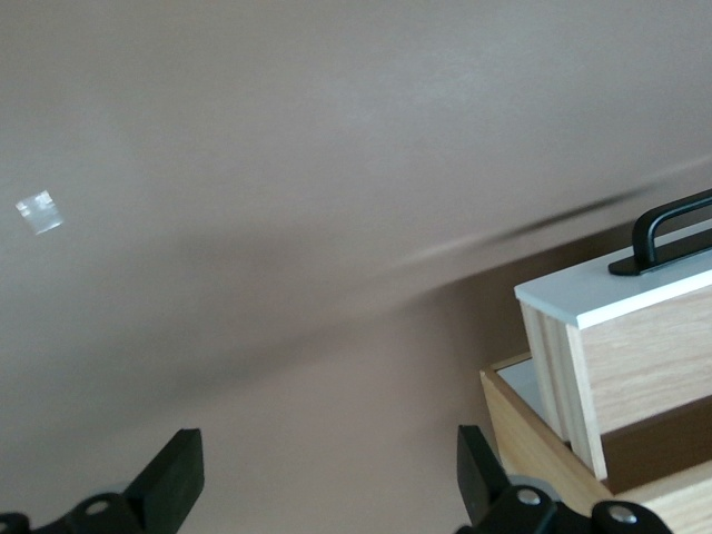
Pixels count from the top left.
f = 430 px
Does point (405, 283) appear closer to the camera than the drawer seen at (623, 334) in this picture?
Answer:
No
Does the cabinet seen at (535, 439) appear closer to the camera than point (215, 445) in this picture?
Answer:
Yes
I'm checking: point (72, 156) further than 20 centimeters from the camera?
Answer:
Yes
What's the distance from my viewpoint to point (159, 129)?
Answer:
About 36.2 centimeters
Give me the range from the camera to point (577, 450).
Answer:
About 31.6 centimeters
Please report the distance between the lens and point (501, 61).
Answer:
About 38.9 centimeters
